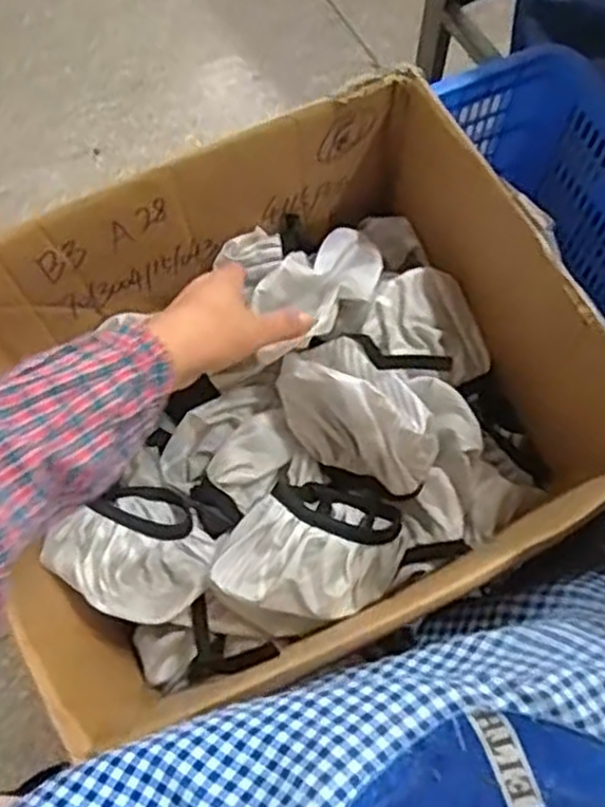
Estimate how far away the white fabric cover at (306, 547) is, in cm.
55.6
